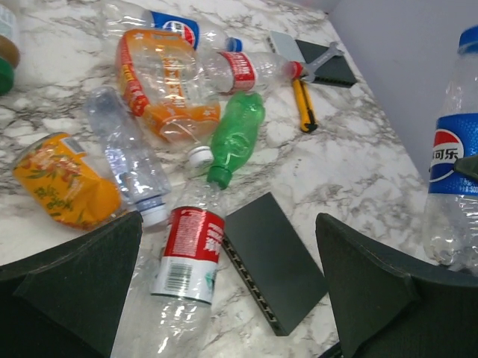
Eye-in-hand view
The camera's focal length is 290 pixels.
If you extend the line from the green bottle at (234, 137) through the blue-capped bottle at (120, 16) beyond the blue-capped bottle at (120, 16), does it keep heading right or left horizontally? Left
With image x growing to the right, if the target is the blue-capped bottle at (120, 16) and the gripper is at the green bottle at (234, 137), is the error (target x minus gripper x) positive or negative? Negative
